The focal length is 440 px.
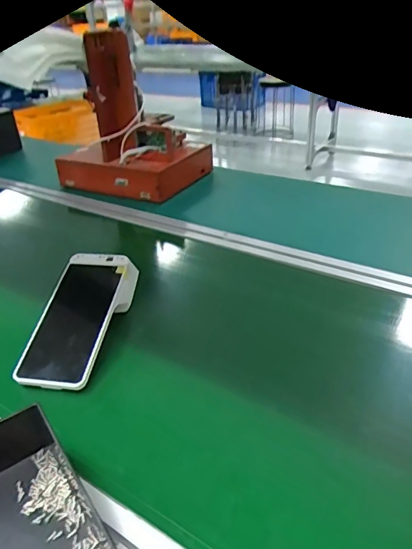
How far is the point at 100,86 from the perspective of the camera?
82.7 centimetres

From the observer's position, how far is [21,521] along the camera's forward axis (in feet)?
1.089

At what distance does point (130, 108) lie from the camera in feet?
2.836

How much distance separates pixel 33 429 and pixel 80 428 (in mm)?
54

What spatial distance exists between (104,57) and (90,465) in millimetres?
735

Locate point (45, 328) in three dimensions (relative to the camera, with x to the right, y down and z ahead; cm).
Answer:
(-19.2, 6.4, 52.6)

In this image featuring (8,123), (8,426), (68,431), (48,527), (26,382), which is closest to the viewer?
(48,527)

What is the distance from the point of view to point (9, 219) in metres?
1.491

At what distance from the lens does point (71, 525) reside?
0.326 metres

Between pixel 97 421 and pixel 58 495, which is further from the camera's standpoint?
pixel 97 421

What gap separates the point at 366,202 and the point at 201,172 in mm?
381

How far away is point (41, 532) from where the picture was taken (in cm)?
32.5

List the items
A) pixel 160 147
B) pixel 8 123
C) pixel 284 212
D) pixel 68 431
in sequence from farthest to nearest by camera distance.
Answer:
pixel 8 123
pixel 284 212
pixel 160 147
pixel 68 431

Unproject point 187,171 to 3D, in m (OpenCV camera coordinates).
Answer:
(-0.040, -0.218, 0.929)

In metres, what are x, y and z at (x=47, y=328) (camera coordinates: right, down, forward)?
(-0.190, 0.064, 0.526)

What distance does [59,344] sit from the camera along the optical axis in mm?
497

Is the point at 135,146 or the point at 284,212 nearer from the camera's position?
the point at 135,146

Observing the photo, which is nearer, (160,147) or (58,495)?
(58,495)

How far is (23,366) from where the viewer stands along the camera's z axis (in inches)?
19.45

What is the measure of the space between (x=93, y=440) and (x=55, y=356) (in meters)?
0.114

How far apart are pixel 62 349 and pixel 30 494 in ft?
0.557

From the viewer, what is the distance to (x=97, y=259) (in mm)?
565

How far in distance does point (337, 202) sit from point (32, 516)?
87.4 centimetres
